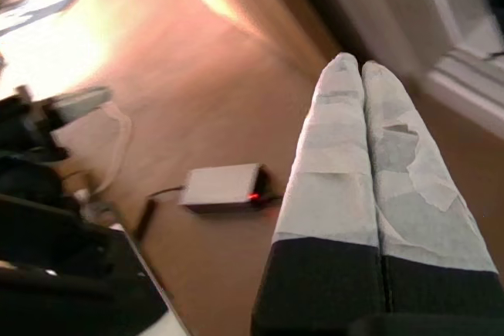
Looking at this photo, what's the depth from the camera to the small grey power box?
117.6 centimeters
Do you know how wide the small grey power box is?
10.6 centimeters
